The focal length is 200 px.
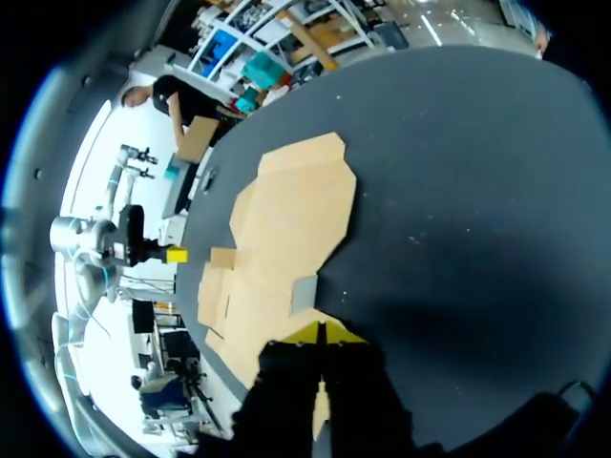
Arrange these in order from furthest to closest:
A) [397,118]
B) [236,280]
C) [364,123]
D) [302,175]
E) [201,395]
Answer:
[201,395] > [236,280] > [302,175] > [364,123] > [397,118]

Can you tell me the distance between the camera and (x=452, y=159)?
0.14 meters

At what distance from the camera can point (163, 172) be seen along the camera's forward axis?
2.17 m

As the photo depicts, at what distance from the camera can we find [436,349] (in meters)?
0.13

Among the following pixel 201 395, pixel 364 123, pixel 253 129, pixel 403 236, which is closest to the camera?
pixel 403 236

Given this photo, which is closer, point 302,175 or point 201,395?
point 302,175

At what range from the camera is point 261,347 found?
252mm

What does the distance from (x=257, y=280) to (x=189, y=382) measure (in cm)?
305.7

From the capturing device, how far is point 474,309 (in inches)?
4.50

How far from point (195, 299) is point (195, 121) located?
4.132ft

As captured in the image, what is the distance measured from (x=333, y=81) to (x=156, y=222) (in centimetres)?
309.6

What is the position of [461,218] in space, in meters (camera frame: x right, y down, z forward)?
(0.118, -0.023, 0.135)

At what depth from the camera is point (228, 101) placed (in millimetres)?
2511

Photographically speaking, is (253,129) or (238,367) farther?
(253,129)

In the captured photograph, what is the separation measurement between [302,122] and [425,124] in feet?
0.71

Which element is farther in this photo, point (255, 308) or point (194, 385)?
point (194, 385)

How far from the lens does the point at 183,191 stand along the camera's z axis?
3.523 ft

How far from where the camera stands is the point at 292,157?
0.930ft

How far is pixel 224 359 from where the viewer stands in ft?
0.97

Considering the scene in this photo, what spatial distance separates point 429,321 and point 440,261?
0.05 m

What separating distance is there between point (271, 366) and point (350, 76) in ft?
1.31

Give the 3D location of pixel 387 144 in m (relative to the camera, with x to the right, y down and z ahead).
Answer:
(0.074, -0.111, 0.192)

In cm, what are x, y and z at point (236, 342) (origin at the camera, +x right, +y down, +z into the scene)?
(-14.3, 16.7, 29.4)
